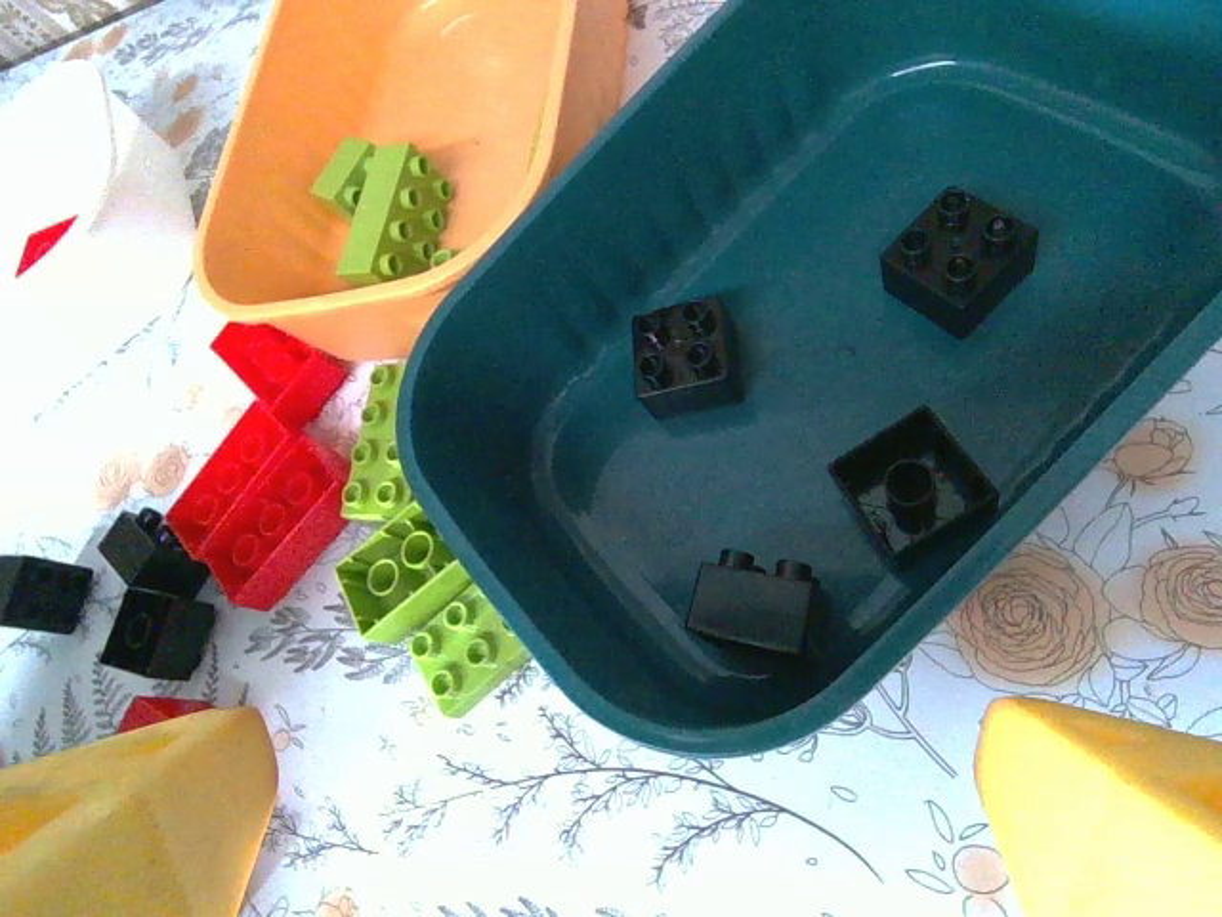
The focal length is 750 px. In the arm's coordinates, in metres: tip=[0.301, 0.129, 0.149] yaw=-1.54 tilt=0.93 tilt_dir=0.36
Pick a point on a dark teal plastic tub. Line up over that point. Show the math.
Dark teal plastic tub: at (757, 180)
Going straight down, the gripper lands at: (757, 759)
Error right in the image ≈ 0.007 m
Error up in the image ≈ 0.195 m
Image right, in the arm's axes = (cos(yaw), sin(yaw)) = (cos(-1.54), sin(-1.54)) = (0.031, -1.000)
Image up, in the arm's axes = (-sin(yaw), cos(yaw)) = (1.000, 0.031)
Move = error right × image right + error up × image up = 0.007 × (0.031, -1.000) + 0.195 × (1.000, 0.031) = (0.195, -0.001) m
New position = tip + move = (0.301, 0.129) + (0.195, -0.001) = (0.496, 0.128) m
Distance to move = √(0.195² + (-0.001)²) = 0.195 m
Lined up before moving (within 0.02 m)? 0.195 ≥ 0.02, so no
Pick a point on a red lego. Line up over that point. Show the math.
Red lego: at (291, 377)
Going straight down, the gripper lands at: (757, 759)
Error right in the image ≈ -0.195 m
Error up in the image ≈ 0.157 m
Image right, in the arm's axes = (cos(yaw), sin(yaw)) = (cos(-1.54), sin(-1.54)) = (0.031, -1.000)
Image up, in the arm's axes = (-sin(yaw), cos(yaw)) = (1.000, 0.031)
Move = error right × image right + error up × image up = -0.195 × (0.031, -1.000) + 0.157 × (1.000, 0.031) = (0.151, 0.200) m
New position = tip + move = (0.301, 0.129) + (0.151, 0.200) = (0.452, 0.329) m
Distance to move = √(0.151² + 0.200²) = 0.251 m
Lined up before moving (within 0.02 m)? 0.251 ≥ 0.02, so no
